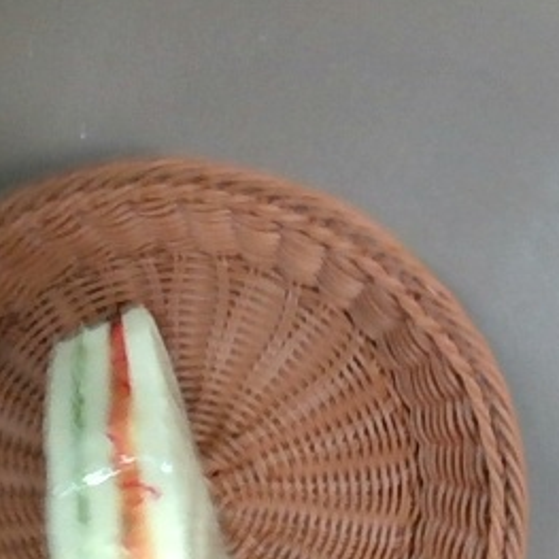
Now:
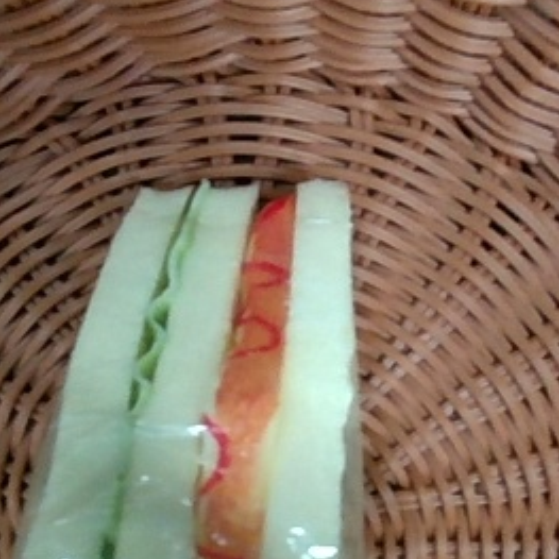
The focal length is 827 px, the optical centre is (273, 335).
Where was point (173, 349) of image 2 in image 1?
[87, 411]
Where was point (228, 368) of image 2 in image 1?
[111, 410]
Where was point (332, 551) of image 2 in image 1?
[171, 467]
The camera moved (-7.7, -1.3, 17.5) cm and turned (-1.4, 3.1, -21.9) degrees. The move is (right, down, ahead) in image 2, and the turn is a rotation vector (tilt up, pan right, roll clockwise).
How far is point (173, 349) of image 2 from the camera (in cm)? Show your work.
In image 1: (87, 411)
Lens distortion: small
Without the rotation = (87, 411) rotated by (1.4, -3.1, 21.9) degrees = (29, 308)
Disparity in x = 29 - 173 = -144 px
Pixels from centre = 29 - 273 = -244 px
Depth = (focal length × move right - pixels from centre × move ahead) / disparity = (827 × (-7.7) - (-244) × 17.5) / (-144) = (-6367.9 - (-4270)) / (-144) = -2097.9 / (-144) = 14.6 cm
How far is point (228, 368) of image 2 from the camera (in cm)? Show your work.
In image 1: (111, 410)
Lens distortion: small
Without the rotation = (111, 410) rotated by (1.4, -3.1, 21.9) degrees = (53, 316)
Disparity in x = 53 - 228 = -175 px
Pixels from centre = 53 - 273 = -220 px
Depth = (focal length × move right - pixels from centre × move ahead) / disparity = (827 × (-7.7) - (-220) × 17.5) / (-175) = (-6367.9 - (-3850)) / (-175) = -2517.9 / (-175) = 14.4 cm
